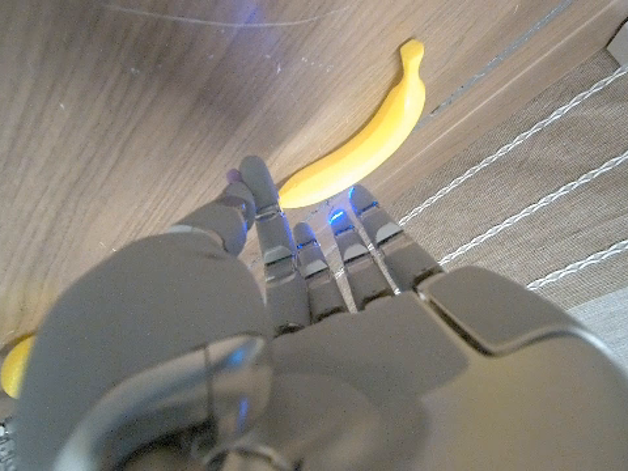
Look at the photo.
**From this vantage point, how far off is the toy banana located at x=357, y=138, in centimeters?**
26.9

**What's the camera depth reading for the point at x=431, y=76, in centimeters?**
25.2

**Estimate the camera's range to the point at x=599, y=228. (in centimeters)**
46.3

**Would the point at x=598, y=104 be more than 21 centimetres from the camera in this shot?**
Yep

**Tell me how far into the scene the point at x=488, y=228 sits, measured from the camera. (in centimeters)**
53.3

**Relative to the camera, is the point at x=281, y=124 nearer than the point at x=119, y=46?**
Nope

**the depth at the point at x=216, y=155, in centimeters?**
22.4

